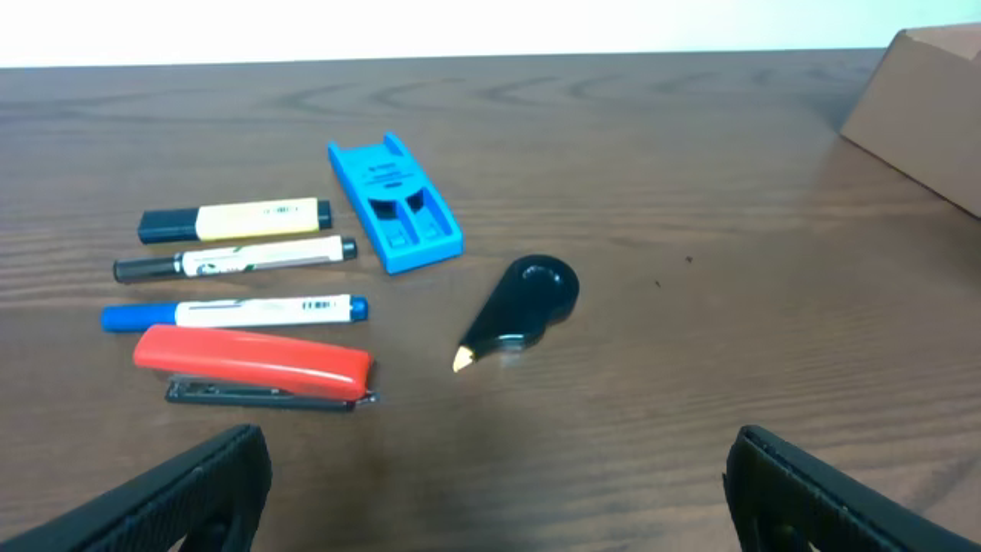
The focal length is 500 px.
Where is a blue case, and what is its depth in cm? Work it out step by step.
Pixel: (400, 206)
Edges: (358, 217), (429, 180)
Apparent size = sqrt((429 - 358)^2 + (217 - 180)^2) = 80 px
Physical size ≈ 5.4 cm
Distance = focal length * physical size / apparent size = 500 * 5.4 / 80 = 33.8 cm
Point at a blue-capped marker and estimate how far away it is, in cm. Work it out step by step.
Pixel: (328, 308)
Edges: (101, 319), (366, 307)
Apparent size = sqrt((366 - 101)^2 + (319 - 307)^2) = 265 px
Physical size ≈ 14.1 cm
Distance = focal length * physical size / apparent size = 500 * 14.1 / 265 = 26.6 cm
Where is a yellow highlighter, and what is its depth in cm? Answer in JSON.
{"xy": [209, 223], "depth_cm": 31.8}
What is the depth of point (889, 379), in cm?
28.4
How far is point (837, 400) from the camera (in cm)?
27.1
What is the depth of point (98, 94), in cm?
46.1
